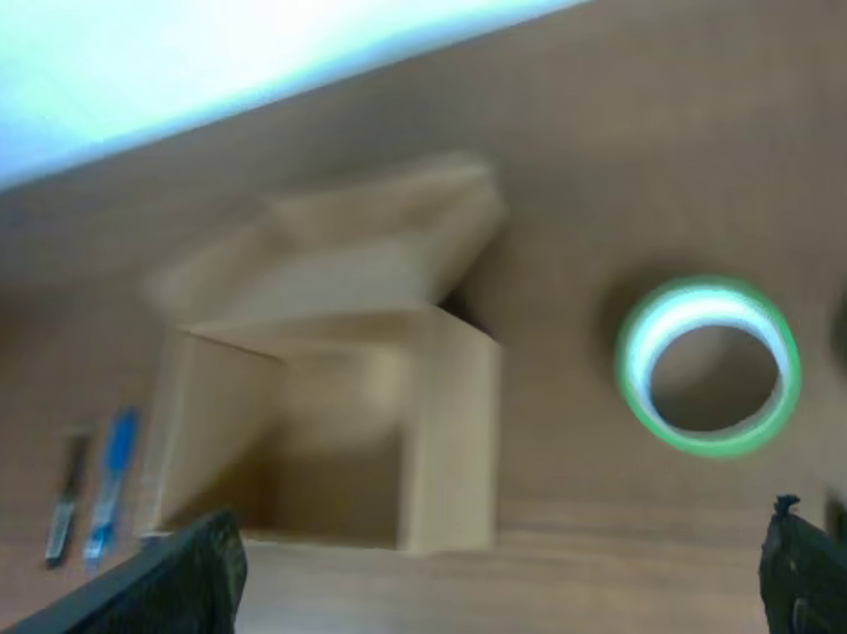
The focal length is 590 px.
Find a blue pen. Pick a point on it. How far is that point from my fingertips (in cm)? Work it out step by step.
Where the fingertips would meet: pixel (503, 539), depth: about 9.5 cm
Blue pen: pixel (124, 428), depth: about 53.4 cm
Forward = object depth - fingertip depth = 53.4 - 9.5 = 43.9 cm
Right of the fingertips: about -34.7 cm
Down from the fingertips: about 6.1 cm
Straight-line distance = sqrt(forward^2 + right^2 + down^2) = sqrt(43.9^2 + (-34.7)^2 + 6.1^2) = 56.3 cm
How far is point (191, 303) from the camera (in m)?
0.402
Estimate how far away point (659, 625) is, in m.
0.328
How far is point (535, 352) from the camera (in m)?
0.398
